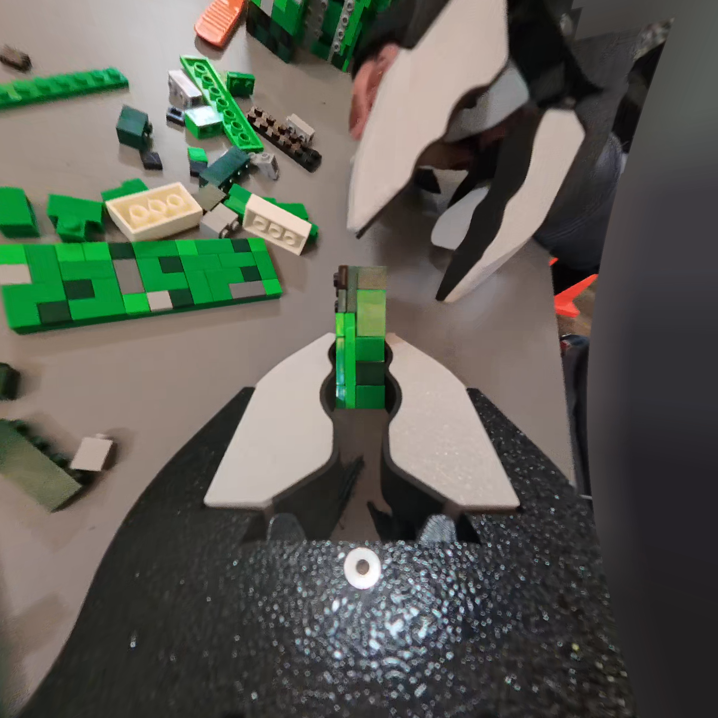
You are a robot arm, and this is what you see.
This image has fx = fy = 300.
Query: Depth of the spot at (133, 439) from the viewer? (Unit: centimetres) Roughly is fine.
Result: 11 centimetres
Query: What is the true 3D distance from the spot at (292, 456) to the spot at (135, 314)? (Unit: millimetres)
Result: 97 millimetres
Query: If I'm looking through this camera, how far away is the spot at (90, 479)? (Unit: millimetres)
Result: 102 millimetres
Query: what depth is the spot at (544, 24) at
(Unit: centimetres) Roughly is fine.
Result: 11 centimetres
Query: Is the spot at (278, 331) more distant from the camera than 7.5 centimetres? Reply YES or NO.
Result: YES
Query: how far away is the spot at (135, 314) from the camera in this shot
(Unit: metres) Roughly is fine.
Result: 0.12 metres
